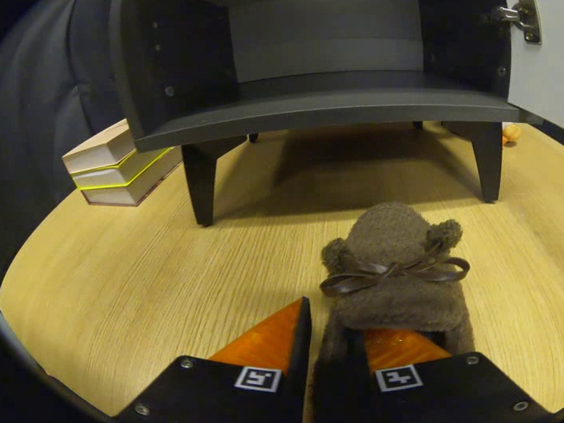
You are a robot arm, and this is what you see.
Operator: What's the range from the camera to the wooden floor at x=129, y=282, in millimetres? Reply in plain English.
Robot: Around 235 mm.
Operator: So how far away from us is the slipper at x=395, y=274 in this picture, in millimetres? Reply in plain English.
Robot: About 118 mm.
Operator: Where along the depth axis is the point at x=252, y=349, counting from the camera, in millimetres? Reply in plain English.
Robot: It's about 98 mm away.
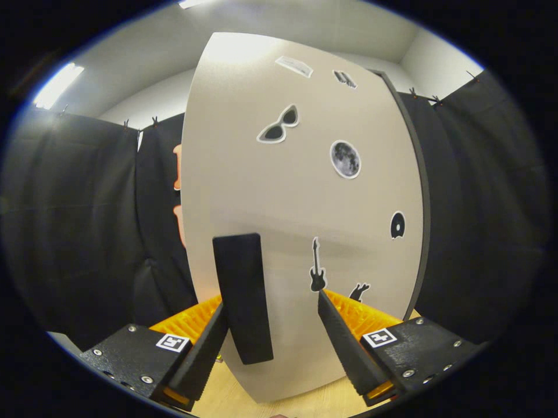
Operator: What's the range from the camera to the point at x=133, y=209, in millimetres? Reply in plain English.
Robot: Around 810 mm.
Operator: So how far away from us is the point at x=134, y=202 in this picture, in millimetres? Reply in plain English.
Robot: About 822 mm.
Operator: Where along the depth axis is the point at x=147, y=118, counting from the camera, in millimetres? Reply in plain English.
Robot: It's about 1001 mm away.
